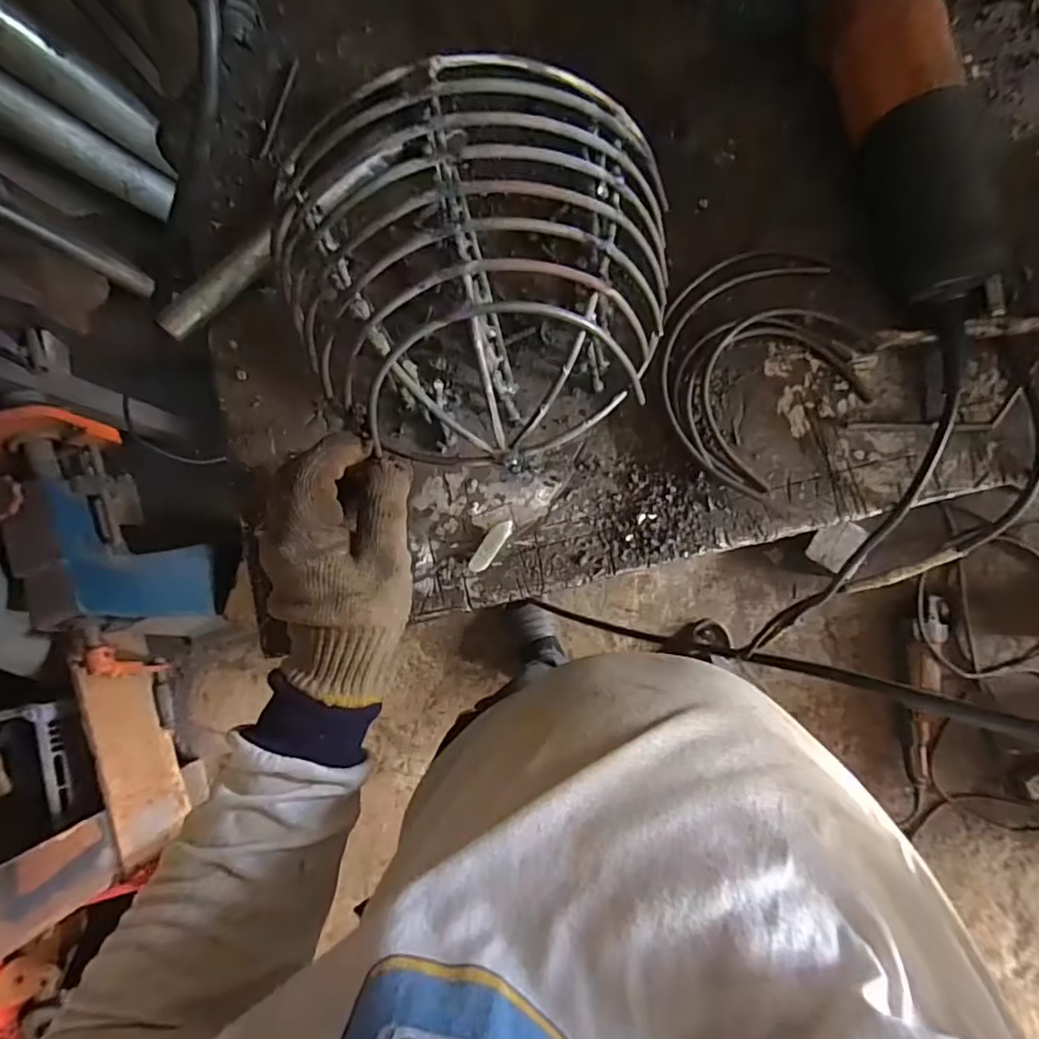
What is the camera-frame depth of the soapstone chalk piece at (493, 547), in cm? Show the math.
Opposite edges: (509, 520), (472, 573)
Real size across the line of sight ≈ 4.3 cm
Apparent size = √((509 - 472)² + (573 - 520)²) = 65 px
Focal length ≈ 590 px
Distance = focal length · real size / apparent size = 590 · 4.3 / 65 = 39.0 cm
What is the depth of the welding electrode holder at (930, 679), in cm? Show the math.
Opposite edges: (928, 594), (925, 788)
Real size across the line of sight ≈ 38.3 cm
Apparent size = √((928 - 925)² + (788 - 594)²) = 194 px
Distance = focal length · real size / apparent size = 590 · 38.3 / 194 = 116.5 cm
